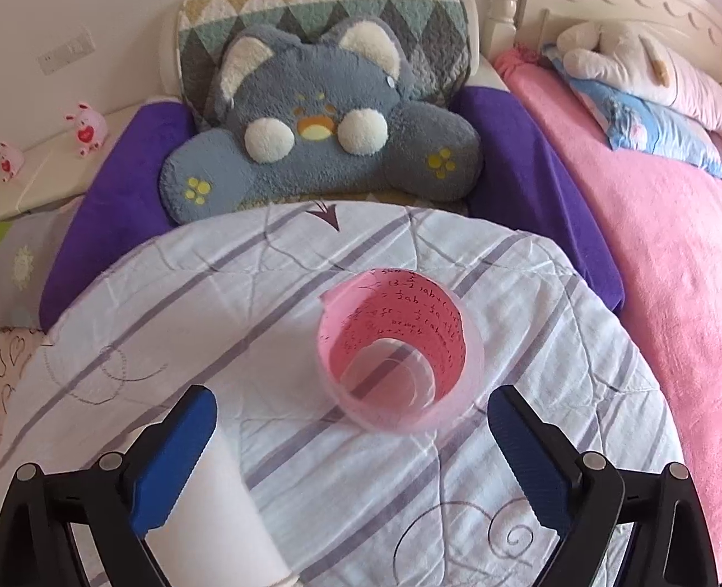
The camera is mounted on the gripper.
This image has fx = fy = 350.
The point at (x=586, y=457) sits 6.8 cm from the camera.
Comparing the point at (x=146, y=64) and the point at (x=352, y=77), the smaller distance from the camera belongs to the point at (x=352, y=77).
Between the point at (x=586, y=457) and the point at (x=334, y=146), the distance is 65.1 cm.
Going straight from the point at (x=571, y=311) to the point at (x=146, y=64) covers 119.3 cm.
